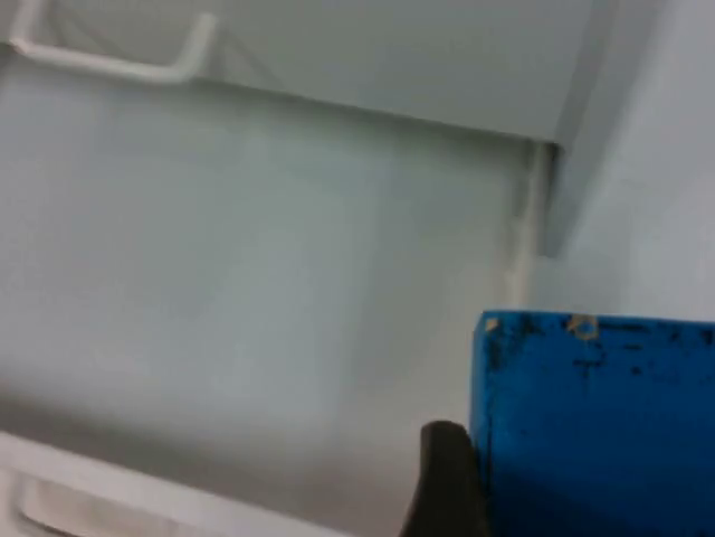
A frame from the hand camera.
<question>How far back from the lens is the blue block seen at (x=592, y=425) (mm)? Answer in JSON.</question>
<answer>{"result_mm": 100}</answer>
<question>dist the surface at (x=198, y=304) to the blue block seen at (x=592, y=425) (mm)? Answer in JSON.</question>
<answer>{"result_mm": 267}</answer>
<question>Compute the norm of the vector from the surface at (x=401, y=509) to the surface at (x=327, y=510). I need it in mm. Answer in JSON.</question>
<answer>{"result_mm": 32}</answer>
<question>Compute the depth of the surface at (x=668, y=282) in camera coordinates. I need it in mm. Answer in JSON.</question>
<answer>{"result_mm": 327}</answer>
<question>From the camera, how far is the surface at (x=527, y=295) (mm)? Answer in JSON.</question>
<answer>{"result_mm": 330}</answer>
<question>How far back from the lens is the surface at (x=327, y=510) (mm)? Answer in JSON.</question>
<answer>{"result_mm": 300}</answer>
